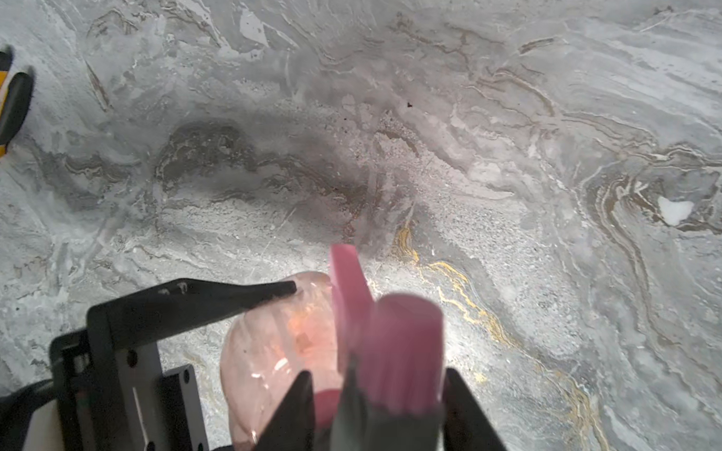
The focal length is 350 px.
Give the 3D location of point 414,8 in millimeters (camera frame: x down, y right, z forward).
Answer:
(-160, 42, 261)

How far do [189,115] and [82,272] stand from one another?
0.223 metres

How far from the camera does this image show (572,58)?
235 mm

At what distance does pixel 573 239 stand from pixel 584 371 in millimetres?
99

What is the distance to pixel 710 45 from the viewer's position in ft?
0.687

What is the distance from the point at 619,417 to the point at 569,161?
19.0 centimetres

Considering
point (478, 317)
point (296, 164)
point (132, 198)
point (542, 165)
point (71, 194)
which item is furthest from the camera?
point (71, 194)

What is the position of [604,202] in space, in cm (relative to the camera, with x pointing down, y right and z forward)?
(-1.7, 18.0, 24.8)

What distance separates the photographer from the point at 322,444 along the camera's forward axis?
0.366 ft

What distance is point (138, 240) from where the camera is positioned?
0.389 meters

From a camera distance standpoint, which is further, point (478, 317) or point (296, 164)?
point (296, 164)

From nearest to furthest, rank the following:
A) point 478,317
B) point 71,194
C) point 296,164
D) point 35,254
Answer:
point 478,317
point 296,164
point 71,194
point 35,254

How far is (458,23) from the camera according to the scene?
9.98 inches

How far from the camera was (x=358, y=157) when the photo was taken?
29.9 cm

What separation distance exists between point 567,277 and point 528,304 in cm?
3.5

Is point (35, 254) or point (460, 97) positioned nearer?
point (460, 97)

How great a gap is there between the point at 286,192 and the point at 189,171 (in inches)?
4.20

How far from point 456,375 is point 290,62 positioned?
0.282m

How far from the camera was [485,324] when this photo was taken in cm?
29.3

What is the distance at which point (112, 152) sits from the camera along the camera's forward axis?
1.242ft

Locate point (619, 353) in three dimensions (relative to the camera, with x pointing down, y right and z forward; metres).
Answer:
(0.090, 0.197, 0.265)

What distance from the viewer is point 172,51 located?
334 mm
